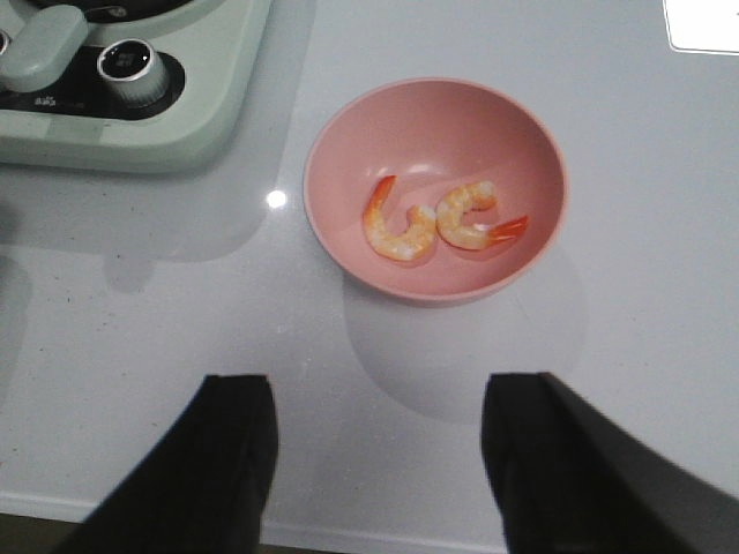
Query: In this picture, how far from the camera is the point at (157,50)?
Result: About 0.339 metres.
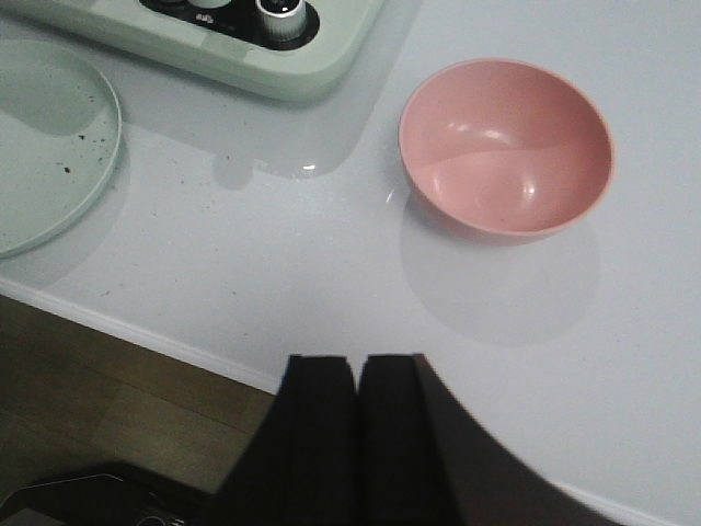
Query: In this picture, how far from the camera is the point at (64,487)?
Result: About 0.929 metres.
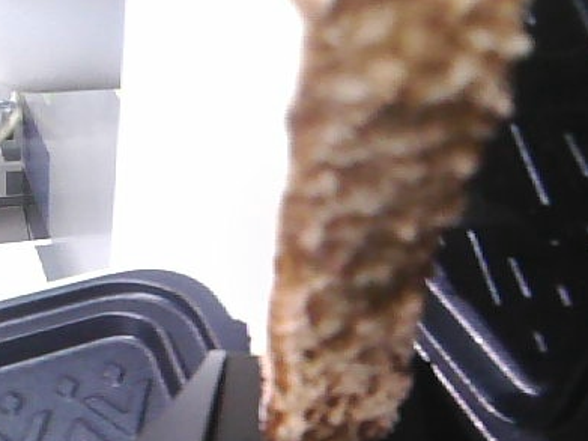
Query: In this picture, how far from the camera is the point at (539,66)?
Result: About 0.131 metres.
